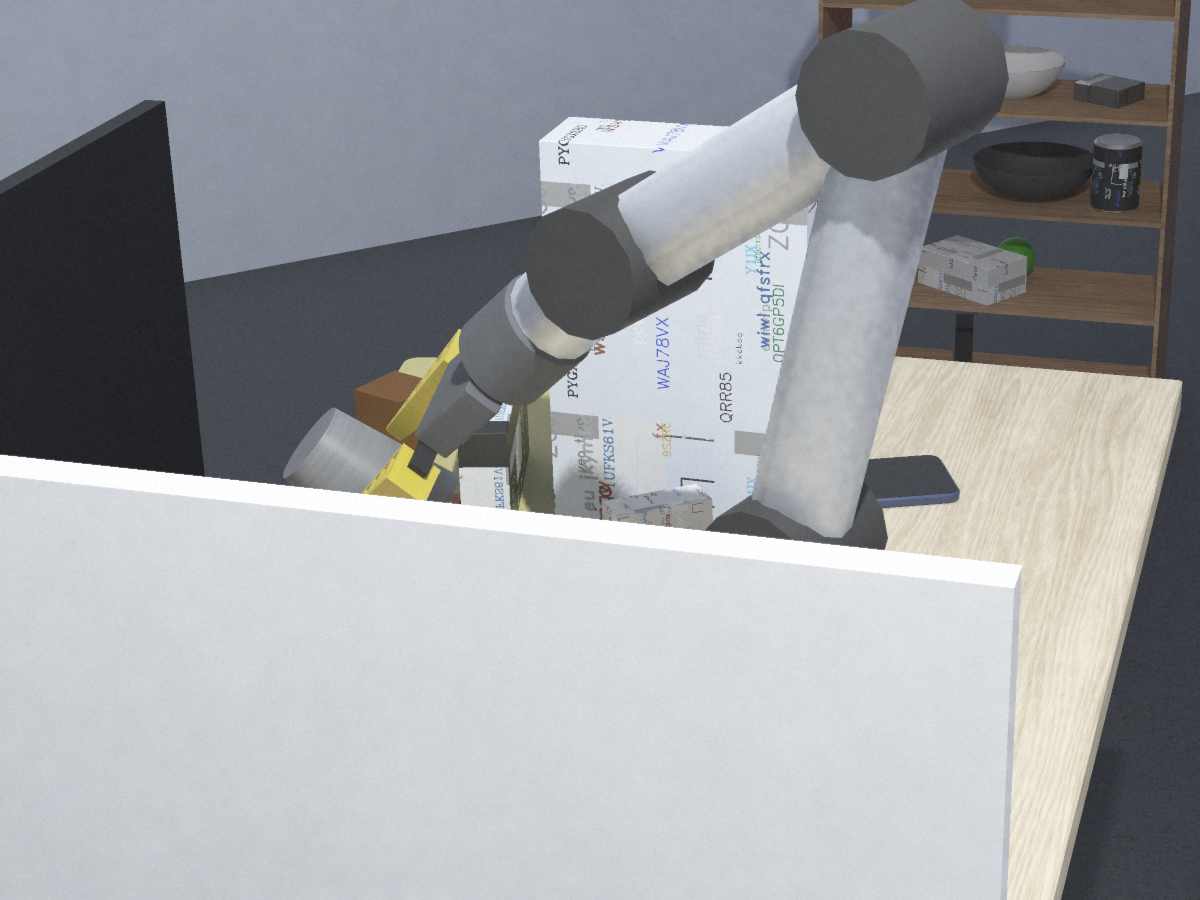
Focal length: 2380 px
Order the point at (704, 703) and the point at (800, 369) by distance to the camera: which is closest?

the point at (704, 703)

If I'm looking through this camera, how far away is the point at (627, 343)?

roughly 5.3 ft

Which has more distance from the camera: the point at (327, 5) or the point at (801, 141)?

the point at (327, 5)

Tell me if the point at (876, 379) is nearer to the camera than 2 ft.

no

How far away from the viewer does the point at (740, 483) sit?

roughly 5.4 ft

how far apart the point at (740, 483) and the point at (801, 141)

roughly 1.5 ft

